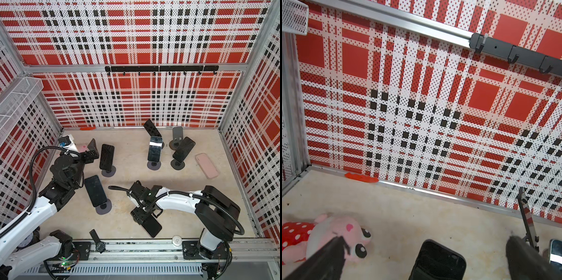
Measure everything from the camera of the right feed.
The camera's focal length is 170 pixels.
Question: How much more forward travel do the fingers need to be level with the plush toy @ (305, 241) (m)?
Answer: That'd be 0.155 meters.

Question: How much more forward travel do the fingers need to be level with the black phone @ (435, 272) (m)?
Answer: That'd be 0.088 meters.

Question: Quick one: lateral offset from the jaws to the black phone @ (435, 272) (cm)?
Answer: From here, 1.7 centimeters to the right.

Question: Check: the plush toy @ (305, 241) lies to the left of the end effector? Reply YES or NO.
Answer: YES

